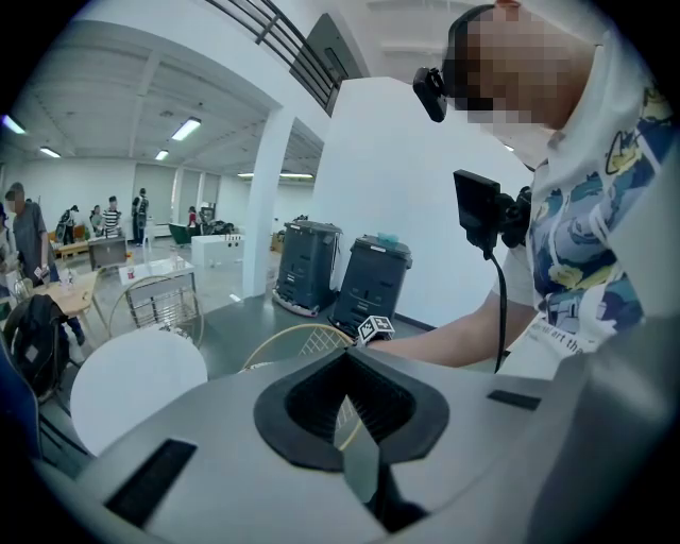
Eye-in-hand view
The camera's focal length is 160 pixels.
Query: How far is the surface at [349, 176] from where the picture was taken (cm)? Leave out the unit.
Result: 199.1
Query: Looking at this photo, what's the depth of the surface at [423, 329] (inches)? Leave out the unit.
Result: 80.1
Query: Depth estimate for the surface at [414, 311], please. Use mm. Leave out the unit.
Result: 2045
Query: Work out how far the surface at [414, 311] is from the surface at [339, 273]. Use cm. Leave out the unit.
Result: 117.8
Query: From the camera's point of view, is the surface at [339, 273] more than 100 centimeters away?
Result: yes
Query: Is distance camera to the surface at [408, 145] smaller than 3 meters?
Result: yes
